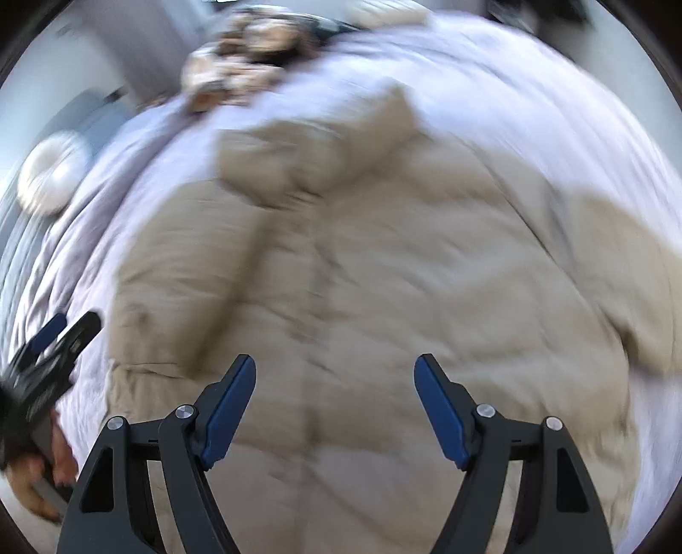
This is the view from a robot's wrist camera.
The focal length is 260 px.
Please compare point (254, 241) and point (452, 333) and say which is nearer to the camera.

That's point (452, 333).

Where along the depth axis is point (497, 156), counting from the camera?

Somewhere near 200 mm.

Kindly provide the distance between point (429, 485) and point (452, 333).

Close to 100 mm.

